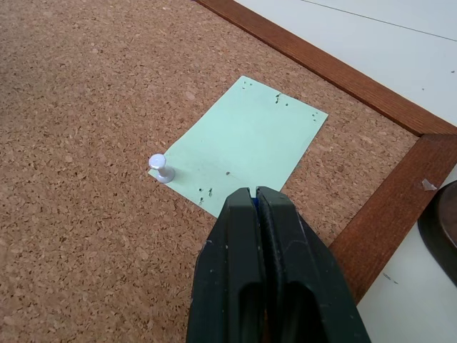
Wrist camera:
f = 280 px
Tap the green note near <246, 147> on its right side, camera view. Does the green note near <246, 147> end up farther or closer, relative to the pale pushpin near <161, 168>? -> Closer.
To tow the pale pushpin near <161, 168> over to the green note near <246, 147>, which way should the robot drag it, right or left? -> Right.
